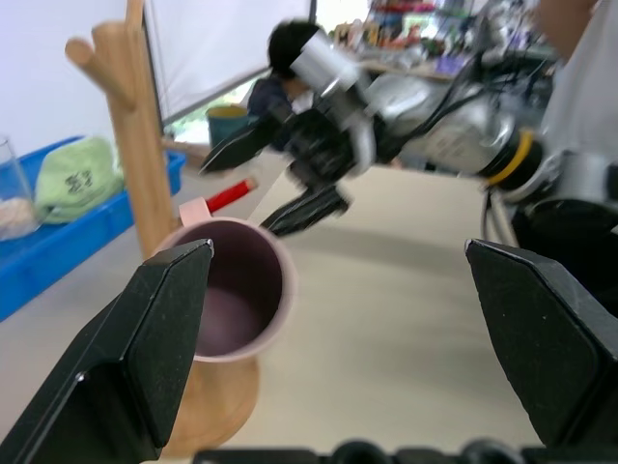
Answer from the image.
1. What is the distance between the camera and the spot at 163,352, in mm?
Close to 71 mm.
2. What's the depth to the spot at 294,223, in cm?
Around 29.3 cm.
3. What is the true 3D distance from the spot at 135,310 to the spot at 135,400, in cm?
~1.5 cm
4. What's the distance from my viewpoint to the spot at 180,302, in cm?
8.0 cm from the camera.
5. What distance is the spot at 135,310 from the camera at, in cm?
I'd estimate 6.7 cm.
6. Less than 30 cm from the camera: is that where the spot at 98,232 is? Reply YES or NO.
NO.
